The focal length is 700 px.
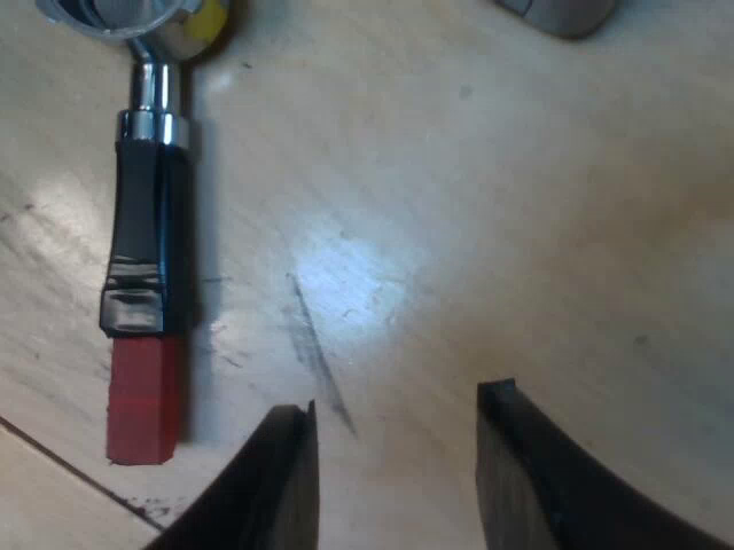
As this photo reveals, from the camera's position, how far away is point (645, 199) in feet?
0.840

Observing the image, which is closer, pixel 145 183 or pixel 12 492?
pixel 145 183

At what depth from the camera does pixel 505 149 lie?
0.853 ft

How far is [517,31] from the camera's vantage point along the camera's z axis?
10.18 inches

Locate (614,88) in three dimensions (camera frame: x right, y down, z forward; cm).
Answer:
(8.6, -7.2, 25.6)

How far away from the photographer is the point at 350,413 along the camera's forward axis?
269 millimetres

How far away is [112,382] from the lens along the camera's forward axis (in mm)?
255

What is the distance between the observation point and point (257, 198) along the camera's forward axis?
0.884ft

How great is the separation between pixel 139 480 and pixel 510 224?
17.5 cm

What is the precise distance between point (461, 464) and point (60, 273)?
17.3cm

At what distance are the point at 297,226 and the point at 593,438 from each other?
136mm

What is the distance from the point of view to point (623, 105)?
25.6cm

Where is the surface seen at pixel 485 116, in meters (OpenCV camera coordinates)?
(0.040, -0.064, 0.260)

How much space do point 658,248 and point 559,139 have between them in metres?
0.054

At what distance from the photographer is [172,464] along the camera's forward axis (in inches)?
10.86

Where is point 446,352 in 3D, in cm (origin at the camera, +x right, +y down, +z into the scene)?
(2.6, 2.4, 26.4)

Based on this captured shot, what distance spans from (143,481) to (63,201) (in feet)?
0.376

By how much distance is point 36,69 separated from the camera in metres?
0.277

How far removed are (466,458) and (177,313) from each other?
0.122m
